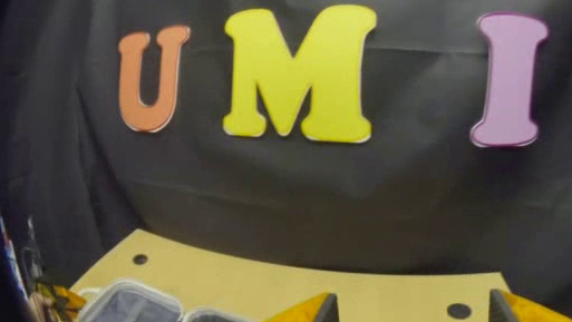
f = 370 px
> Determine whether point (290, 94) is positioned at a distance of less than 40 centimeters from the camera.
Nope.
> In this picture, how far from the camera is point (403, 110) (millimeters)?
About 674 millimeters.
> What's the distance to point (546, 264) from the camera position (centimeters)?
About 69.1 centimeters.
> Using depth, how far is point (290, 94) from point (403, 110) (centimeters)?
About 23.8 centimeters.
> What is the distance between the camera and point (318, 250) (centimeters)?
About 83.1 centimeters.
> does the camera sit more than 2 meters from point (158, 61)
Nope.
